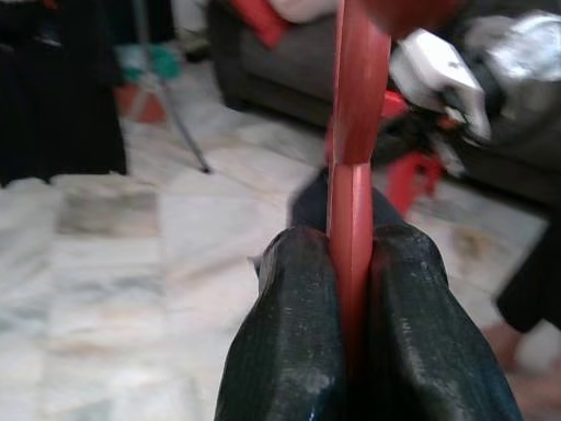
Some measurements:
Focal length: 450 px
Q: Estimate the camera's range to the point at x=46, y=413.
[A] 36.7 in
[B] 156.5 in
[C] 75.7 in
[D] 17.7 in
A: A
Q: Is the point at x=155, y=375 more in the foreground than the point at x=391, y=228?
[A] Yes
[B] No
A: B
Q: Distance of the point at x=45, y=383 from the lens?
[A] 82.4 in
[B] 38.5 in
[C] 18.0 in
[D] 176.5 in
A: B
